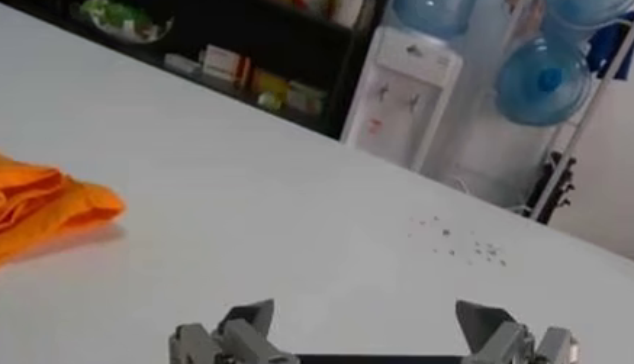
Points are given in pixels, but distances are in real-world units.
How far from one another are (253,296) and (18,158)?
24.7cm

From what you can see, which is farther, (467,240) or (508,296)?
(467,240)

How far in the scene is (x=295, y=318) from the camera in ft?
1.120

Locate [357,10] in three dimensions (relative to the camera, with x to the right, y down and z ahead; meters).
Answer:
(0.141, -0.582, 1.631)

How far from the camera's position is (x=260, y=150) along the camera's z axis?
1.948ft

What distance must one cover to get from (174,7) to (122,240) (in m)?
1.934

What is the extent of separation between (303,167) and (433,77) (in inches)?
41.56

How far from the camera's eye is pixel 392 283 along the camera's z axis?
41.6 cm

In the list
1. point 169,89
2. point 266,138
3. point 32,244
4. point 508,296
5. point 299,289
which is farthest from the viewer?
point 169,89

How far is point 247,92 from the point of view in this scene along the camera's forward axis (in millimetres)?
1945

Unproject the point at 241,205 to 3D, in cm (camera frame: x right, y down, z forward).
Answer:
(-7.2, 2.3, 46.2)

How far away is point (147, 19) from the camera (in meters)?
2.077

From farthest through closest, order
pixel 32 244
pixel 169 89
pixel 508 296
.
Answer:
pixel 169 89 > pixel 508 296 > pixel 32 244

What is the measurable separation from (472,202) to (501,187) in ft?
4.593

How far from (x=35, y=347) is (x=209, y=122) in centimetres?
39.7

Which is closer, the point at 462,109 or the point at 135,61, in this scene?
the point at 135,61

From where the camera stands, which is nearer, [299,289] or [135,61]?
[299,289]

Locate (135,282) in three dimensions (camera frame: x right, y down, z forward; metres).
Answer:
(-0.124, 0.069, 0.329)

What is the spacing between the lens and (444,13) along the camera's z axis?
60.16 inches

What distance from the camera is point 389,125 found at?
1.644 meters

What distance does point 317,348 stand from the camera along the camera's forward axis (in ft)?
1.050

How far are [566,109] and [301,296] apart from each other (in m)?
1.315

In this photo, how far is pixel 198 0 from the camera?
2030mm
